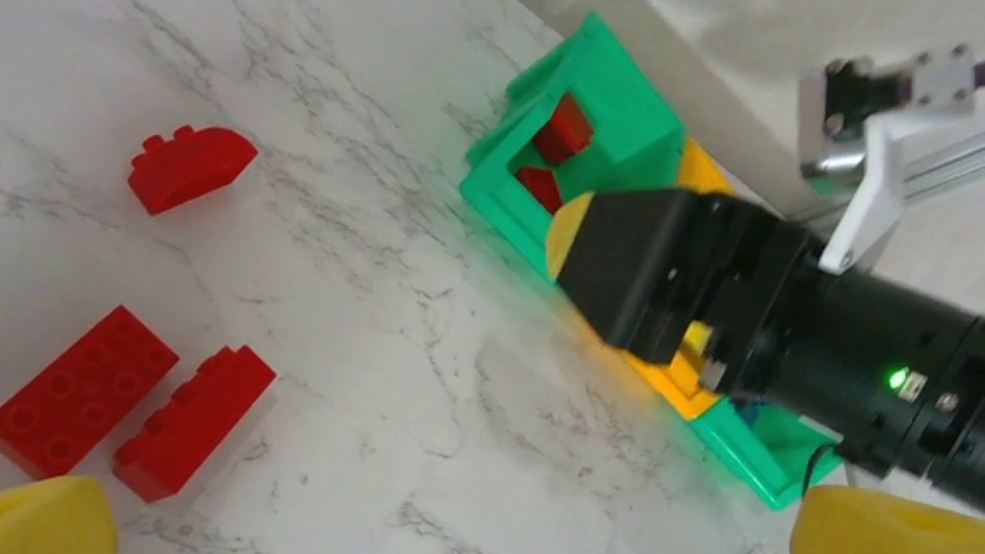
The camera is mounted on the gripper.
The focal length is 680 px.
Quick one: is the red lego at pixel (54, 421) leftward of the tool tip? Write 1 for yes and 0 for no.

1

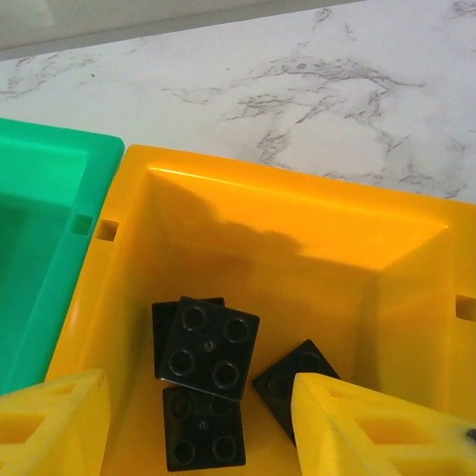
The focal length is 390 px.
Quick one: is the yellow container at pixel (365, 272) leftward of the tool tip? Write 1 for yes and 0 for no.

0

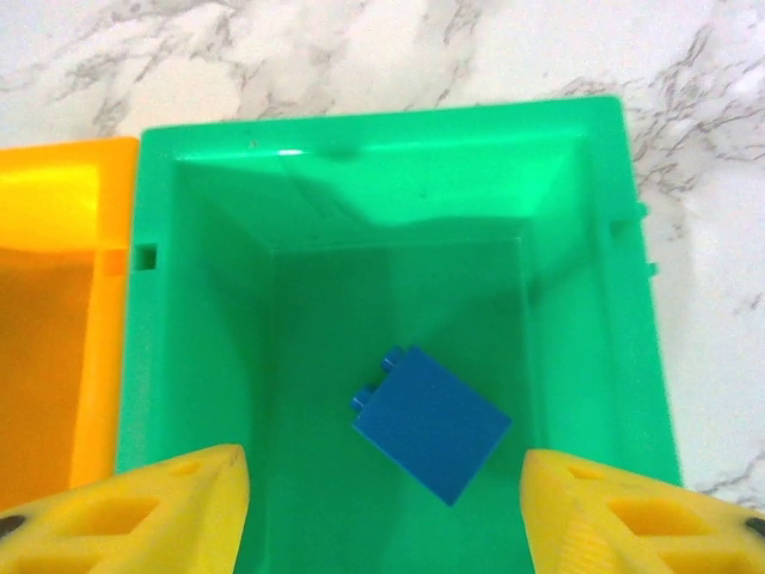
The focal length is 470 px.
Quick one: is the blue lego leftward of the tool tip? Write 1 for yes and 0 for no.

0

